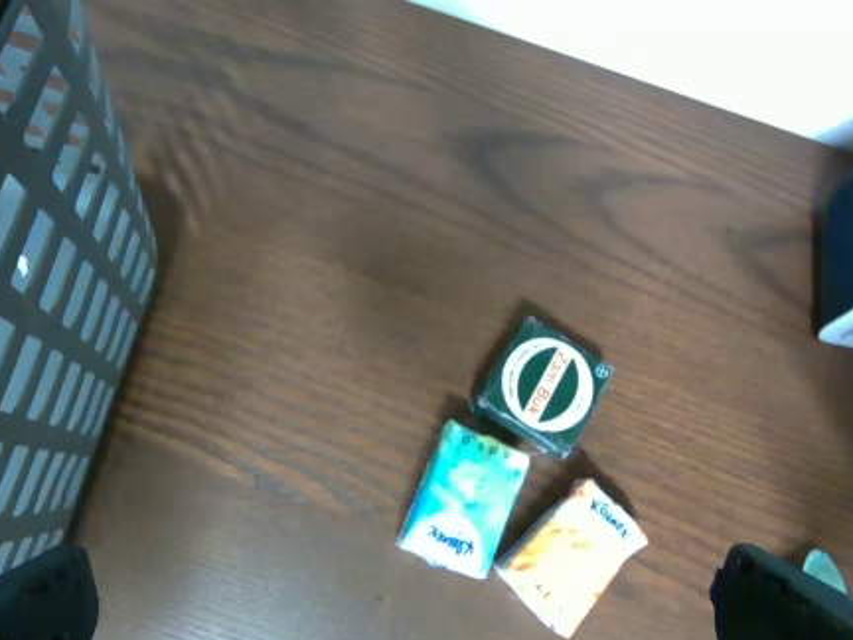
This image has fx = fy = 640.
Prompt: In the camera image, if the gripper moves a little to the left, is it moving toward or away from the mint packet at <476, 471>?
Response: away from

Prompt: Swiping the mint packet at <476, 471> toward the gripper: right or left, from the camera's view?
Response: left

